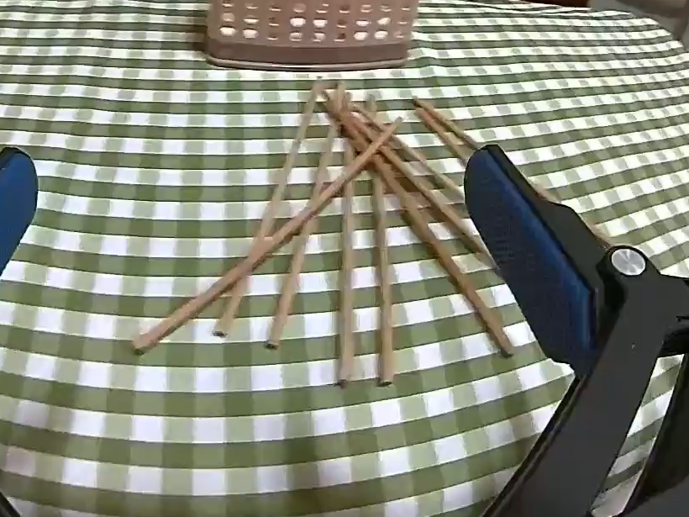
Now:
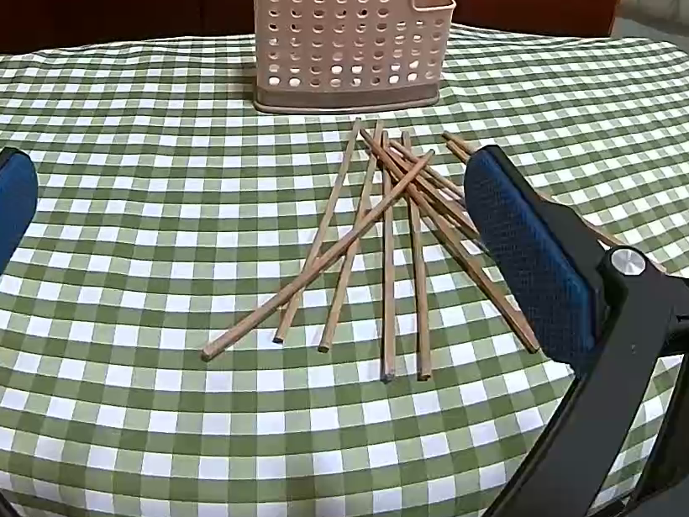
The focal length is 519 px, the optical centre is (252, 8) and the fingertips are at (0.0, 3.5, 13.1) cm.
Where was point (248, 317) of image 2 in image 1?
[187, 304]
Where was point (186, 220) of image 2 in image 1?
[122, 186]
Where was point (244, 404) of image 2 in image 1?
[180, 407]
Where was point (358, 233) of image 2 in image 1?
[315, 209]
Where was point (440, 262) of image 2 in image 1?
[406, 247]
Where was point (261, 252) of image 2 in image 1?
[204, 227]
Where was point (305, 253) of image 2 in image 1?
[254, 230]
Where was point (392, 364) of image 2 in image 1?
[349, 366]
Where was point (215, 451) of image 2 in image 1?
[146, 460]
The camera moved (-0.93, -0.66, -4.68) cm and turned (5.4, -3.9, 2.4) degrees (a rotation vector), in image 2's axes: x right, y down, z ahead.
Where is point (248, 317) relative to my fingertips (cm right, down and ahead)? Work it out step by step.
In image 1: (187, 304)
Lens distortion: too large to triangulate
Depth ≈ 27.5 cm
Right of the camera ≈ -0.2 cm
Down from the camera ≈ 18.8 cm
Offset = (right, down, depth) - fingertips = (-0.2, 18.8, 27.5) - (0.0, 3.5, 13.1) = (-0.2, 15.3, 14.4) cm
Between the fingers? no
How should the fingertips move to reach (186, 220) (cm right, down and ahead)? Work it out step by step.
In image 1: (122, 186)
Lens distortion: too large to triangulate
Depth ≈ 35.7 cm
Right of the camera ≈ -4.8 cm
Down from the camera ≈ 15.6 cm
Offset = (right, down, depth) - fingertips = (-4.8, 15.6, 35.7) - (0.0, 3.5, 13.1) = (-4.8, 12.1, 22.6) cm
Between the fingers? no
